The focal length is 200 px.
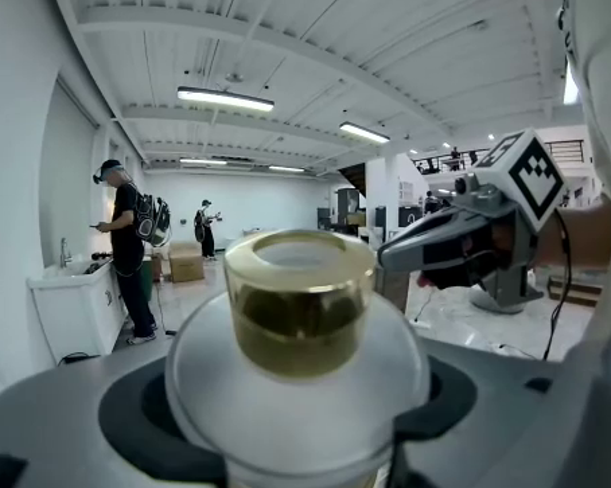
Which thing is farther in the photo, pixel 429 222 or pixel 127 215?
pixel 127 215

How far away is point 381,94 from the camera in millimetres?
2271

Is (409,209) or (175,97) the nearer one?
(175,97)

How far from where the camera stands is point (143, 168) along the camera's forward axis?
441.8 centimetres

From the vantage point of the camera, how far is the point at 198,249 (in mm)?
3866

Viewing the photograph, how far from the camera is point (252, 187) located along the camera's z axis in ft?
18.48

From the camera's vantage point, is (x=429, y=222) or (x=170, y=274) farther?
(x=170, y=274)

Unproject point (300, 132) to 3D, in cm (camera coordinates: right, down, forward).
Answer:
(-8.2, -233.8, 389.5)

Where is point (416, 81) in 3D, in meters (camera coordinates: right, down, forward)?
(1.572, -2.229, 2.149)

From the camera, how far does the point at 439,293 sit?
2868 millimetres

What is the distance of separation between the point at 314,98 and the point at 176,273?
12.860 ft

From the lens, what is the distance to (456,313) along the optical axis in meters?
2.20

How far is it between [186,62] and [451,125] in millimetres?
4886

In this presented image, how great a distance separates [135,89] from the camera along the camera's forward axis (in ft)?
5.92

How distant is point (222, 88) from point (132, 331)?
3262 millimetres

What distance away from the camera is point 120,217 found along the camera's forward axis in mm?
1338

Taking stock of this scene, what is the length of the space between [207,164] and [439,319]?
6063mm

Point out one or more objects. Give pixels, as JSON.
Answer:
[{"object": "container", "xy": [299, 331]}]
